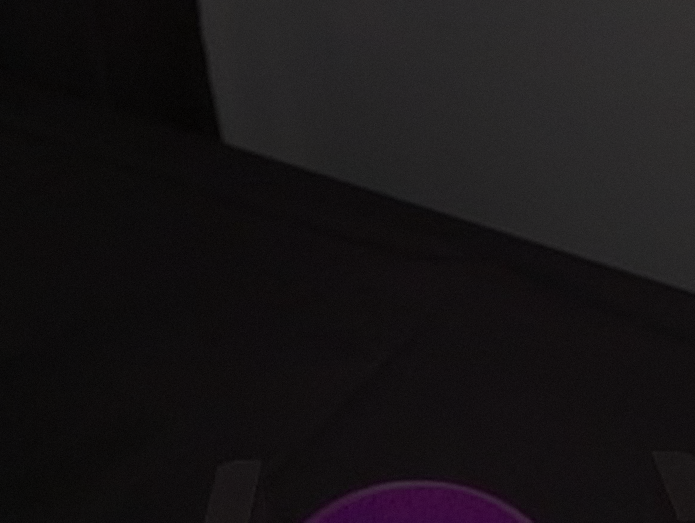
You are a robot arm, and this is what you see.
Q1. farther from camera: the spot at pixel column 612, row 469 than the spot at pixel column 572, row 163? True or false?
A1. False

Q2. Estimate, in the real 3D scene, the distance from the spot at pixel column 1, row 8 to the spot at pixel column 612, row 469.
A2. 69.7 centimeters

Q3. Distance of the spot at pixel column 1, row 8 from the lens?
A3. 83.5 centimeters

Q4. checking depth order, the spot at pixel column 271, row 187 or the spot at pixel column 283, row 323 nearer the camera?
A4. The spot at pixel column 283, row 323

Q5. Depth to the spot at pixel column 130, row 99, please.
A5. 88.7 centimeters

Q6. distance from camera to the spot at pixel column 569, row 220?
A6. 80.5 centimeters

